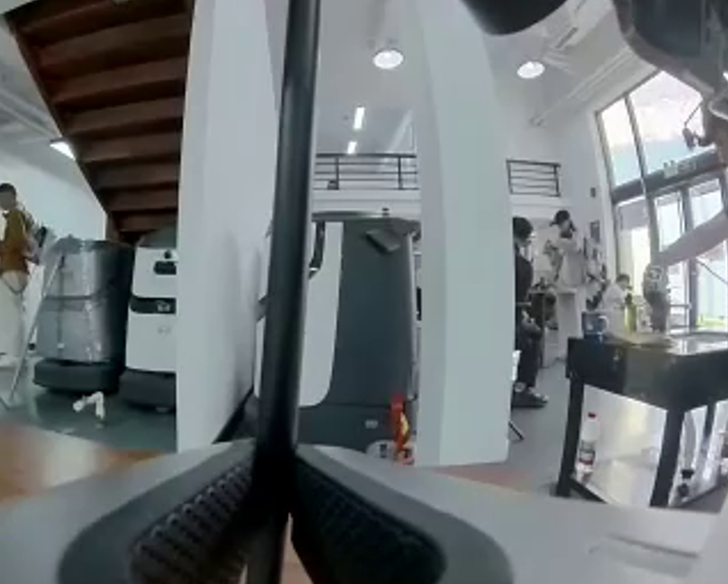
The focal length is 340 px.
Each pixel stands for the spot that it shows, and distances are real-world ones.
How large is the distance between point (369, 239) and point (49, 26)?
2.416 metres

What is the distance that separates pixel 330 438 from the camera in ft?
4.453

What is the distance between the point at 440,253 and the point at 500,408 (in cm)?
48.9

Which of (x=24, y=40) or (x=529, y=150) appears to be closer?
(x=24, y=40)

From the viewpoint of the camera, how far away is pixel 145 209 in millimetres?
2692

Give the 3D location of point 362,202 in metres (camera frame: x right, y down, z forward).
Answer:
(0.010, -1.623, 6.254)

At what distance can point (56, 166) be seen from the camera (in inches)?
119.05

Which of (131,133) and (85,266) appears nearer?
(85,266)

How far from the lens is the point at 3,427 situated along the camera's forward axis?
428 mm

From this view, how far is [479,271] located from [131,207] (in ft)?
9.485

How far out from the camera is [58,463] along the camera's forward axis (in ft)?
1.247

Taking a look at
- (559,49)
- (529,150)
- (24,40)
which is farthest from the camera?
(529,150)

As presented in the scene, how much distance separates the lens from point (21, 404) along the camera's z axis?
1397mm

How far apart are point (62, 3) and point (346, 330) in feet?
8.401

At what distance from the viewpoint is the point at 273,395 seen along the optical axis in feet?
0.336

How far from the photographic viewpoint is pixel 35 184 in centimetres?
270.3

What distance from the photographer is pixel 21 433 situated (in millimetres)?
427

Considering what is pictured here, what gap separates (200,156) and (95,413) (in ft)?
5.106

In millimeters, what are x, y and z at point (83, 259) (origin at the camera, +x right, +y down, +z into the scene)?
(-1800, -204, 1764)

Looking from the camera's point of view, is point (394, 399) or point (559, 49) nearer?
point (394, 399)

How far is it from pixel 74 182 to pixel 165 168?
2.408m

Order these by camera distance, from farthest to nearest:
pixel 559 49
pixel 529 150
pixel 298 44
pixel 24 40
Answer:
pixel 529 150 > pixel 559 49 > pixel 24 40 > pixel 298 44

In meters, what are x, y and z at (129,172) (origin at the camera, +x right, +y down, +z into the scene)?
(-1.897, -1.005, 2.324)
